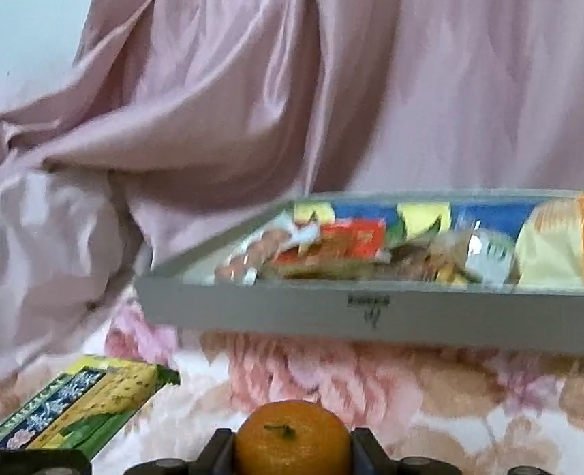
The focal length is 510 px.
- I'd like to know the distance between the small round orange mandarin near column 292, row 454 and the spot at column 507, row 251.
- ~8.6 inches
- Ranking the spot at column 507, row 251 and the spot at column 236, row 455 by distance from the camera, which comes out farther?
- the spot at column 507, row 251
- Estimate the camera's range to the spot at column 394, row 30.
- ~23.2 inches
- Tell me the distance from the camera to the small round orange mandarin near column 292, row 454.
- ~4.5 inches
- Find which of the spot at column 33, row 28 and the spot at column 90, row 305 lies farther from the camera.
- the spot at column 33, row 28
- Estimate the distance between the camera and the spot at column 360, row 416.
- ~11.7 inches
